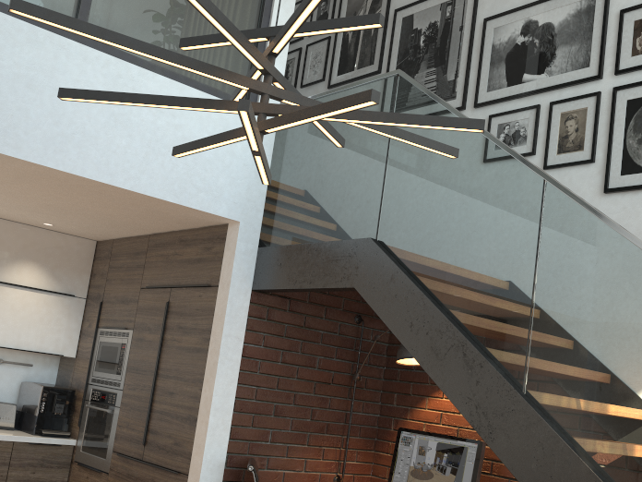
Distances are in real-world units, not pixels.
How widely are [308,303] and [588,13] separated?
8.27 ft

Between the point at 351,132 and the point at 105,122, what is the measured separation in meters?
1.36

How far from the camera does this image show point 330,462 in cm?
539

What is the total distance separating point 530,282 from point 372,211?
1.17m

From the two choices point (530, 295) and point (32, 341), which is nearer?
point (530, 295)

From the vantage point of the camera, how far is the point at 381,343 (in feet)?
18.8

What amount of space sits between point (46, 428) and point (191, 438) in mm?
1788

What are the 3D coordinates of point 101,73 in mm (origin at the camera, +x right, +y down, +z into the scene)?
(-1194, -908, 4548)

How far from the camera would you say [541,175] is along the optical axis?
3.57 metres

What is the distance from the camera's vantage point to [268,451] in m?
5.08

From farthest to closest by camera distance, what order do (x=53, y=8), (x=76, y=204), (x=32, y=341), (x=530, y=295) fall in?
1. (x=32, y=341)
2. (x=76, y=204)
3. (x=53, y=8)
4. (x=530, y=295)

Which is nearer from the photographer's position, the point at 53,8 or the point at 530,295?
the point at 530,295

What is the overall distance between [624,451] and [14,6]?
8.19ft

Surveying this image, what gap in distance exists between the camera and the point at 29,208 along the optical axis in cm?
562

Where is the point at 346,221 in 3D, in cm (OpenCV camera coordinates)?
(14, -11, 457)

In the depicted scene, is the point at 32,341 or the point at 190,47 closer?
the point at 190,47

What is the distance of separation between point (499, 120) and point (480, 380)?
239 cm

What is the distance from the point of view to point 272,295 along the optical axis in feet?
17.0

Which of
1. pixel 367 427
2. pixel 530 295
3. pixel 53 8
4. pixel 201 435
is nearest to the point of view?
pixel 530 295

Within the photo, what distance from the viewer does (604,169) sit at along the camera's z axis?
469 centimetres

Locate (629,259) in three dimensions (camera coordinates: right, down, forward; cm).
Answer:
(120, 7, 314)

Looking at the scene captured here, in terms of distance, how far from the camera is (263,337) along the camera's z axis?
5108 mm

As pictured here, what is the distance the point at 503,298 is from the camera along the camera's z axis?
11.8 ft
